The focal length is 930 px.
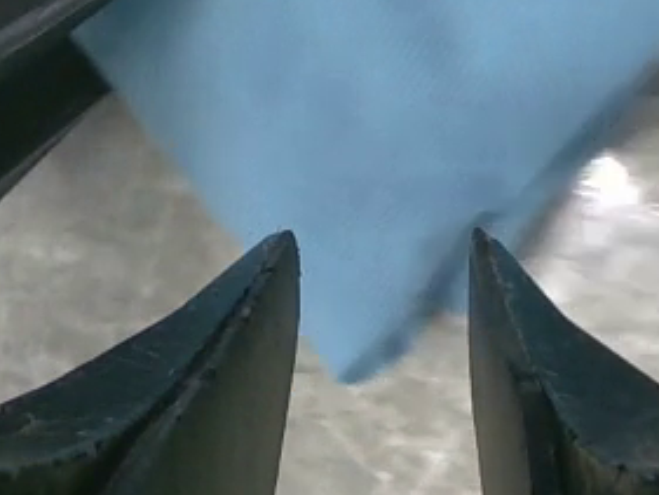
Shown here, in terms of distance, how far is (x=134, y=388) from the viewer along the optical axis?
0.293ft

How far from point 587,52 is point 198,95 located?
9.6cm

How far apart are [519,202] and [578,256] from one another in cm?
1.9

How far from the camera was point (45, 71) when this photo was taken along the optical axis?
0.799 ft

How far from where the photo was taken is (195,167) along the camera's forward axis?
23.2 centimetres

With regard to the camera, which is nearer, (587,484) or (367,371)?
(587,484)

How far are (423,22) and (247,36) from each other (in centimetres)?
4.5

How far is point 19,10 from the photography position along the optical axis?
179 millimetres

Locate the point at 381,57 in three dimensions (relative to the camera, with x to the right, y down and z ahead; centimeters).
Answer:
(1.1, -4.0, 19.3)

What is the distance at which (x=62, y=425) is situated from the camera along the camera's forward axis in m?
0.078

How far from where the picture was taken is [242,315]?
0.365ft

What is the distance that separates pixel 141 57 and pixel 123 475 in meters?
0.174

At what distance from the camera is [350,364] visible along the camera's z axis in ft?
0.752

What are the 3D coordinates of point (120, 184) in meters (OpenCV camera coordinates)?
(-0.060, -0.019, 0.274)

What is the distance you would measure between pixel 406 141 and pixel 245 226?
0.052 m

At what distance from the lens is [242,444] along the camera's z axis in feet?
0.366

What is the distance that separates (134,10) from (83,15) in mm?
40

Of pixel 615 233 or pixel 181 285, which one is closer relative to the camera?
pixel 615 233

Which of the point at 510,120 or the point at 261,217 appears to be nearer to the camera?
the point at 510,120

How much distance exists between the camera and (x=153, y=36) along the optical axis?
224mm

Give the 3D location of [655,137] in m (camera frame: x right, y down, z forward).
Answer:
(0.066, -0.022, 0.182)

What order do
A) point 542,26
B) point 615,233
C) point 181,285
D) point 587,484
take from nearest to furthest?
point 587,484 → point 542,26 → point 615,233 → point 181,285

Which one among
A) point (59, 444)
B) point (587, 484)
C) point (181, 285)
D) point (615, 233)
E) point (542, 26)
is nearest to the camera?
point (587, 484)
